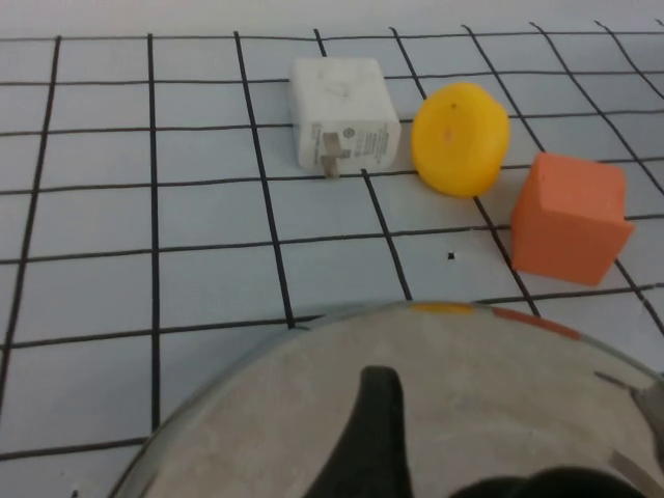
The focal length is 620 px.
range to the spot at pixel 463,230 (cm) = 27.5
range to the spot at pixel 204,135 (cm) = 30.3
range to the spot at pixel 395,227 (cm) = 27.1
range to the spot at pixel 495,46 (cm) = 40.4
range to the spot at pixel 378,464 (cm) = 8.0
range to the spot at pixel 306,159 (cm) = 28.9
